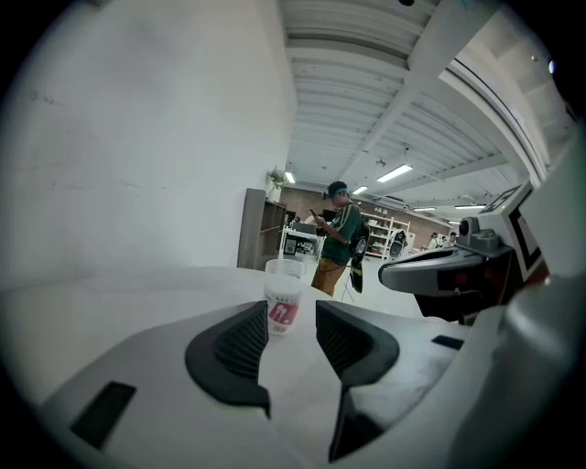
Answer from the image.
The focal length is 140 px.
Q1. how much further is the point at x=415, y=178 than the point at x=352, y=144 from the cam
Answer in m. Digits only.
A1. 0.53

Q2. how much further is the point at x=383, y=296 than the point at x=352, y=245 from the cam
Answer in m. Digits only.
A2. 1.16

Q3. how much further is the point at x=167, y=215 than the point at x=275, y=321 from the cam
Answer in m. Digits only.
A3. 0.18

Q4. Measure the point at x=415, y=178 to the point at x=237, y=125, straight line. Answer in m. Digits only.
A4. 4.67

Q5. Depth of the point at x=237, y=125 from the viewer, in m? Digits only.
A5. 0.56

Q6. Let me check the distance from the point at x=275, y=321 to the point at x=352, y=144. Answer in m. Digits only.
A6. 3.39

